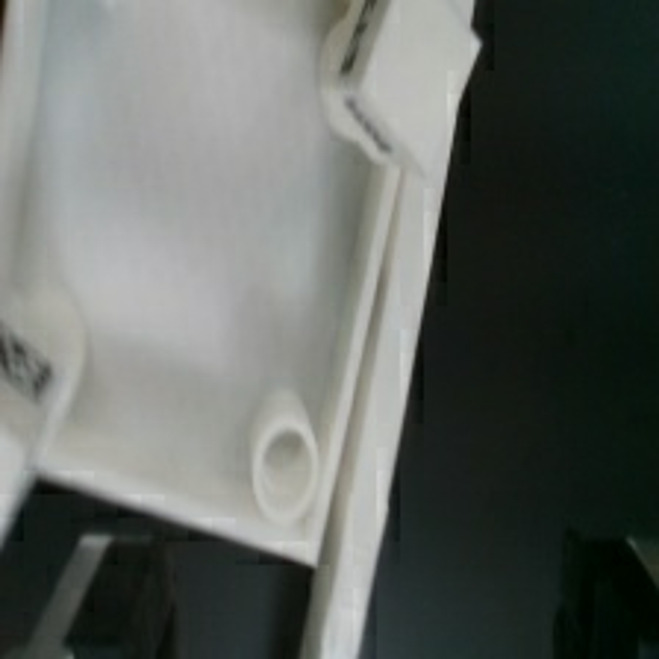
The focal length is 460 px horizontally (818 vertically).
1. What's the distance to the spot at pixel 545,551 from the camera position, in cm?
About 31.7 centimeters.
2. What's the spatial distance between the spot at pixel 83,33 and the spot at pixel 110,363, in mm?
About 86 millimeters.
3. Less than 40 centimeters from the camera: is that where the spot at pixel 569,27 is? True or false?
True.
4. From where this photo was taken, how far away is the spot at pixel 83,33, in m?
About 0.207 meters.
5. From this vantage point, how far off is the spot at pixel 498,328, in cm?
About 28.2 centimeters.
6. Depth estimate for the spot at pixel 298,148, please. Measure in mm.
About 236 millimeters.
